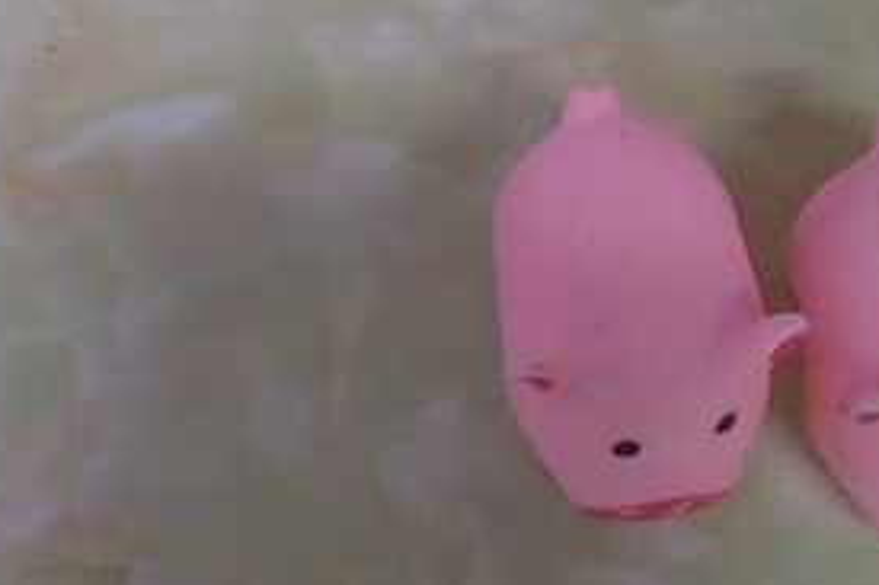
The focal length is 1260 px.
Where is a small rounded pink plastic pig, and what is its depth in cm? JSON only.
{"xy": [644, 343], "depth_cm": 13.7}
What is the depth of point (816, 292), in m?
0.145
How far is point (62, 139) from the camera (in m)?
0.182
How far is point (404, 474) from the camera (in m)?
0.162
